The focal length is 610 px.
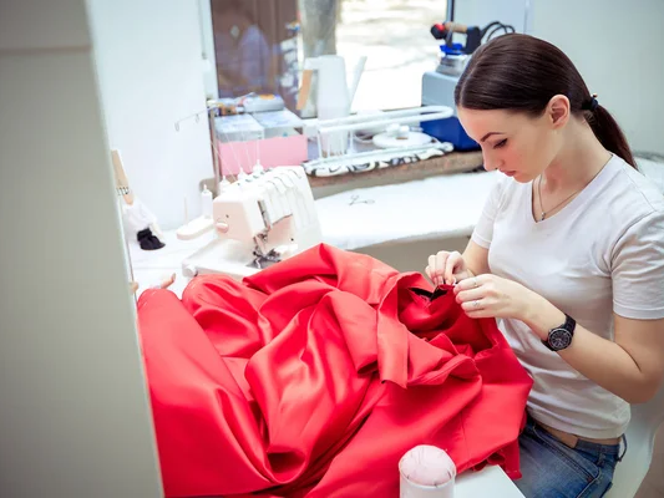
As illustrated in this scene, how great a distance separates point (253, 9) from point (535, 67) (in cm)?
189

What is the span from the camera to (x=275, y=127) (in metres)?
2.47

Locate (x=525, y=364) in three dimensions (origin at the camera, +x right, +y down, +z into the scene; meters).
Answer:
(0.42, 0.25, 1.35)

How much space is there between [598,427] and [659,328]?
0.26 m

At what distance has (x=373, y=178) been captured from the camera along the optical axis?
2.65 metres

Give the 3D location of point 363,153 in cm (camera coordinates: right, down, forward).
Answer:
(14, -42, 270)

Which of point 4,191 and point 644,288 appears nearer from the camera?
point 4,191

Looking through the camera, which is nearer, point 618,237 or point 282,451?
point 282,451

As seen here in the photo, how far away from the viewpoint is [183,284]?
170 cm

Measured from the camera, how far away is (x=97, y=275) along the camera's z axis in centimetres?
37

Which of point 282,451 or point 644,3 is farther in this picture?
point 644,3

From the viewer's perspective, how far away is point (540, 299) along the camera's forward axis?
114 centimetres

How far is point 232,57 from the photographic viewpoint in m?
2.79

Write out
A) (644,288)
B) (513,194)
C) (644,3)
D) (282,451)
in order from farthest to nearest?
(644,3), (513,194), (644,288), (282,451)

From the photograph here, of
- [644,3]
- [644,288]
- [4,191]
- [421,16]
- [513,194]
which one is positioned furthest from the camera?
[421,16]

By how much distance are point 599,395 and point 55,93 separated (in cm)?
122

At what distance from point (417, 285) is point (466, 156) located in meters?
1.67

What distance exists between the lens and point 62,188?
0.35 meters

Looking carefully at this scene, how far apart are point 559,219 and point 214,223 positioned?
0.88 metres

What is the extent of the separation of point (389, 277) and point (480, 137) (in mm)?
334

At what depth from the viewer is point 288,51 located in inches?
114

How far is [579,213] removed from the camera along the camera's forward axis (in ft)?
4.02

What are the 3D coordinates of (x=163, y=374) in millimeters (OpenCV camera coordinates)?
(-249, 185, 906)
